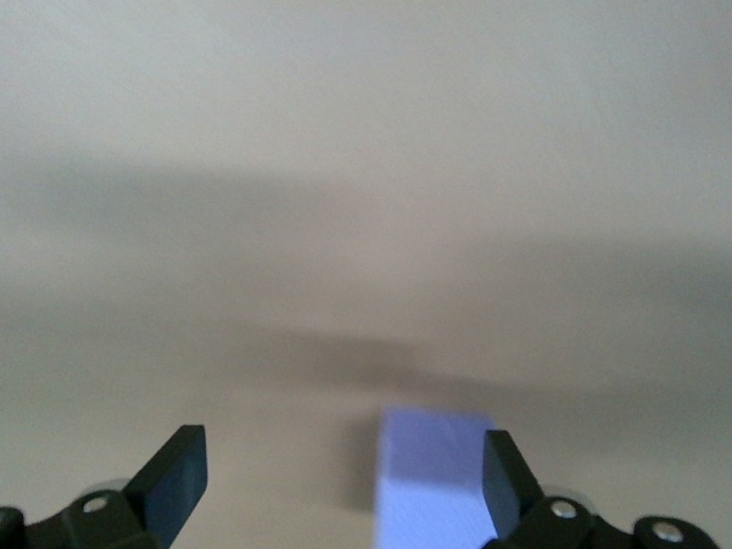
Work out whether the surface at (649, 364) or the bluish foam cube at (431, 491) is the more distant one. the surface at (649, 364)
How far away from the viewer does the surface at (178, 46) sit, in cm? 20.9 cm
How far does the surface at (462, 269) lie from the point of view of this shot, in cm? 22.6 cm
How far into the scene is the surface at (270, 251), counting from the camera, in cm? 23.2 cm
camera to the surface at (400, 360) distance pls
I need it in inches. 9.5 in
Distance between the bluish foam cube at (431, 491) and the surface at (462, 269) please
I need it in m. 0.099 m
